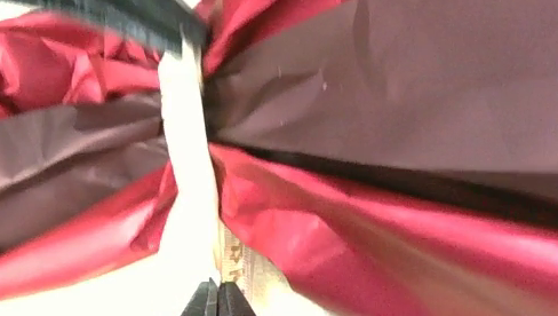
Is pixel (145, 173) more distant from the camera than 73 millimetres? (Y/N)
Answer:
Y
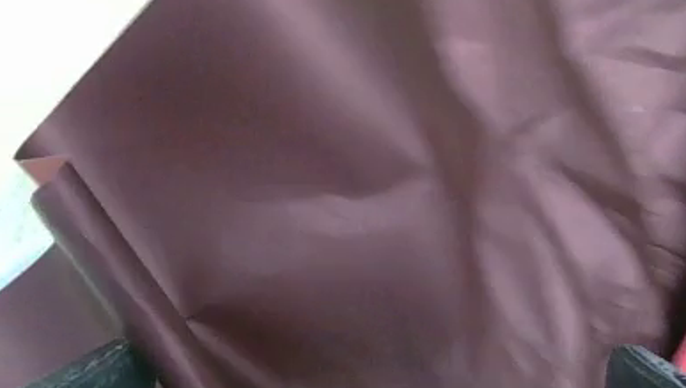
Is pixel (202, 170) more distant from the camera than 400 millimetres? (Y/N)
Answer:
N
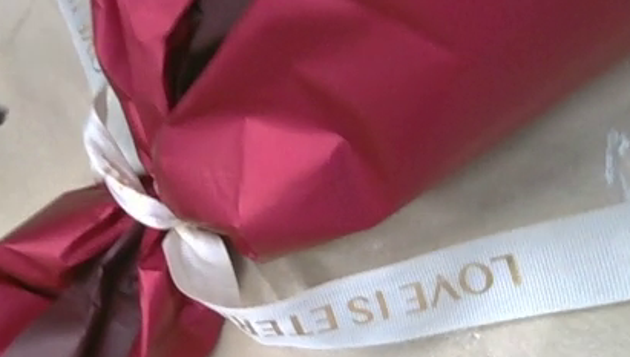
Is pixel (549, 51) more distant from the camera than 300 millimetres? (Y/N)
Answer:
N
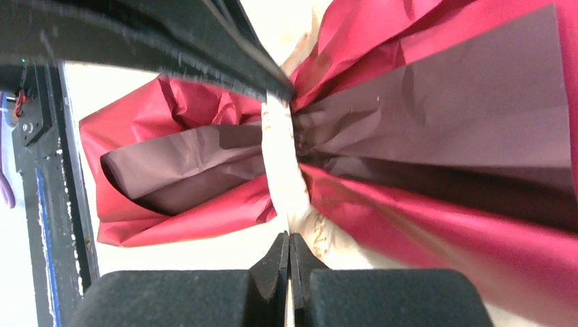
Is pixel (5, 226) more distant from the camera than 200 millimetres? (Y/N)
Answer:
Y
